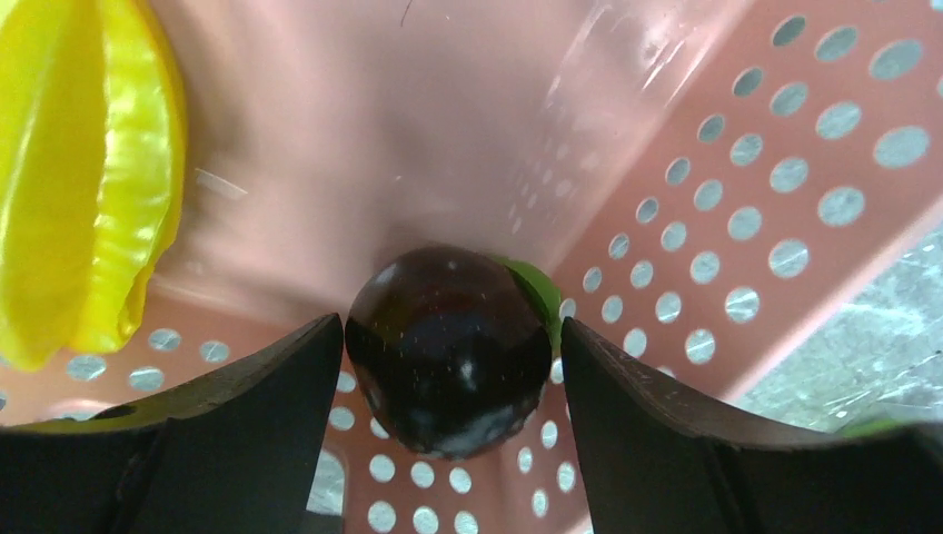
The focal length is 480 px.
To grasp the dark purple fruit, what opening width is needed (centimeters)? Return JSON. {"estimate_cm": 5.2}
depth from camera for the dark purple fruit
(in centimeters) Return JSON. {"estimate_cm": 12.3}
